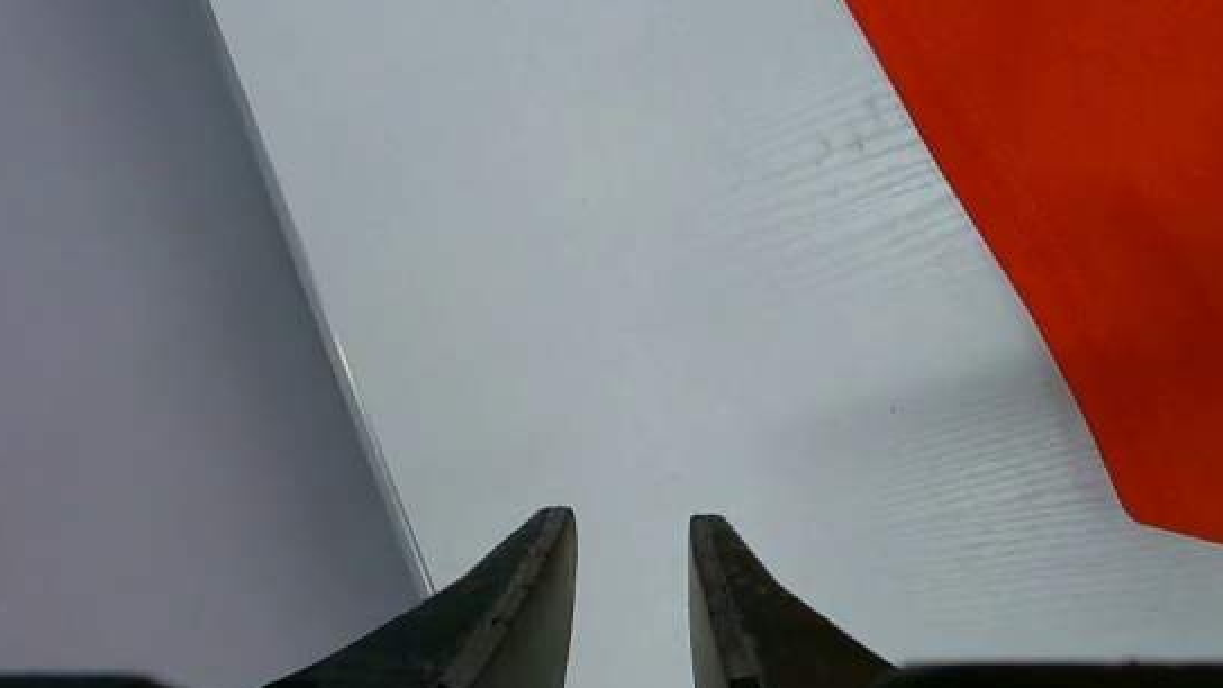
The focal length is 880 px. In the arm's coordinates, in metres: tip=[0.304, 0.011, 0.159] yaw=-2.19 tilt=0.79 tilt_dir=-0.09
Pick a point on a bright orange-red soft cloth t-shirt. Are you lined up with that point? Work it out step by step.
Bright orange-red soft cloth t-shirt: at (1138, 64)
Going straight down, the gripper lands at: (857, 389)
Offset right in the image ≈ 0.070 m
Offset up in the image ≈ 0.090 m
Image right, in the arm's axes = (cos(yaw), sin(yaw)) = (cos(-2.19), sin(-2.19)) = (-0.580, -0.814)
Image up, in the arm's axes = (-sin(yaw), cos(yaw)) = (0.814, -0.580)
Move = offset right × image right + offset up × image up = 0.070 × (-0.580, -0.814) + 0.090 × (0.814, -0.580) = (0.033, -0.109) m
Goal = tip + move = (0.304, 0.011) + (0.033, -0.109) = (0.337, -0.098) m
Length of the move = √(0.033² + (-0.109)²) = 0.114 m
Lined up (within 0.02 m)? 0.114 ≥ 0.02, so no
